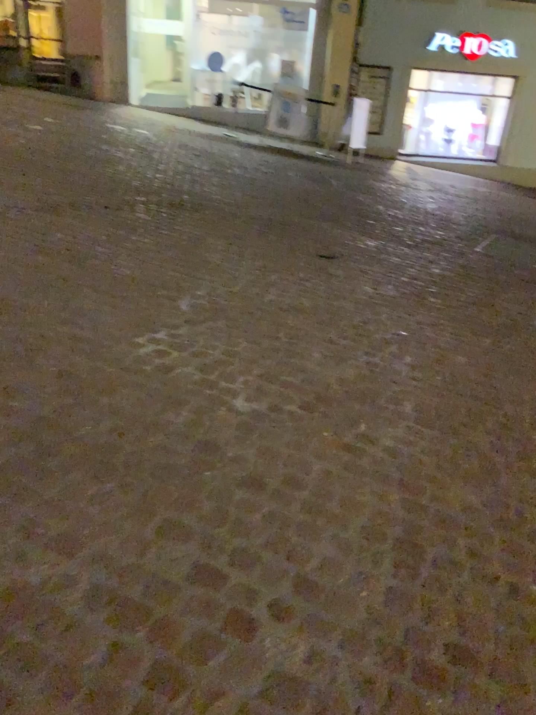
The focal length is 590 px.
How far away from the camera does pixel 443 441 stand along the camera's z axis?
2412 millimetres

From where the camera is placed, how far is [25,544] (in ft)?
5.23

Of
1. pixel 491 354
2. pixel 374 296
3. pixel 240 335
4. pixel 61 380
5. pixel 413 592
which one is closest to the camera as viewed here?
pixel 413 592

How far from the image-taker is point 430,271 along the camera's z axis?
4.88 metres

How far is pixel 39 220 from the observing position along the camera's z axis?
4.20 m

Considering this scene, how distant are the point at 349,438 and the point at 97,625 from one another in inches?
47.5

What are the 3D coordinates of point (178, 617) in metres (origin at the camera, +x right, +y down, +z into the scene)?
(-0.22, 0.66, 1.46)

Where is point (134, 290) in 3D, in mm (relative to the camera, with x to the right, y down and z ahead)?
(-752, -335, 3338)

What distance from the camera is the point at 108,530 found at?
1.68 metres

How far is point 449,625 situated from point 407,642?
0.15m

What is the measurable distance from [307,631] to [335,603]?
125mm

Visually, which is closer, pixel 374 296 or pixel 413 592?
pixel 413 592

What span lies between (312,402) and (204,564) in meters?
1.04

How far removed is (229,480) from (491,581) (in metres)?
0.86

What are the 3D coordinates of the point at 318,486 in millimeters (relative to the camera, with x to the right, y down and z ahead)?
(175, 465, 2016)

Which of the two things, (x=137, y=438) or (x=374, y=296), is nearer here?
(x=137, y=438)

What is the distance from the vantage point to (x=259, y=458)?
6.91 feet

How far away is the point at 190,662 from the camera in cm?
136

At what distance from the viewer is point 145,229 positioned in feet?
14.7

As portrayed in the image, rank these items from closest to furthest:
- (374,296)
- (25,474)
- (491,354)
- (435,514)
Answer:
(25,474) < (435,514) < (491,354) < (374,296)

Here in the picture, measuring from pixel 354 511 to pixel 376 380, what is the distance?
1.01 meters

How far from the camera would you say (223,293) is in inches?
139

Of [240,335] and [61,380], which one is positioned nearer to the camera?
[61,380]
